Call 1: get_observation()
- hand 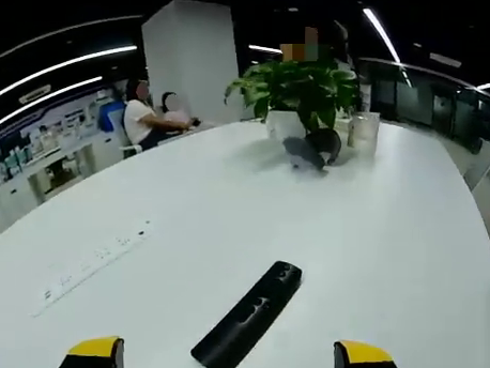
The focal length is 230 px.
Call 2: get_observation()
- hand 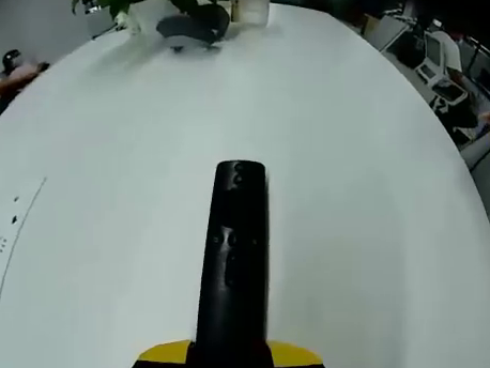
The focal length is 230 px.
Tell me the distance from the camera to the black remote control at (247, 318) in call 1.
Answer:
19 centimeters
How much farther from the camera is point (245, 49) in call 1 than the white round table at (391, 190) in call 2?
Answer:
292 centimeters
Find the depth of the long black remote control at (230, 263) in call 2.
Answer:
12 centimeters
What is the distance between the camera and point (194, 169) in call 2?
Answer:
19 centimeters
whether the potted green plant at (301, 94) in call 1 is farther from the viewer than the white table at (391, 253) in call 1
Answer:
yes
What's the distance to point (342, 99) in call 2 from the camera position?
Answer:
28 centimeters
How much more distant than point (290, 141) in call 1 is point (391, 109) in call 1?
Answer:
378 centimeters
